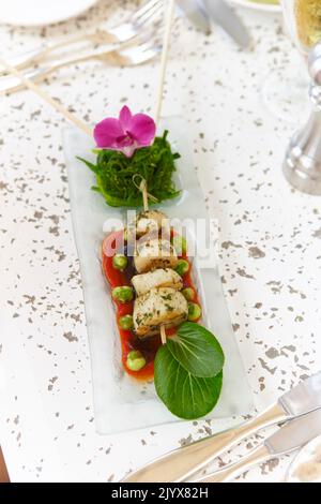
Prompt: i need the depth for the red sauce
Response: 39.3 inches

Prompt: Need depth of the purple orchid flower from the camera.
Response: 42.3 inches

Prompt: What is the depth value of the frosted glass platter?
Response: 39.1 inches

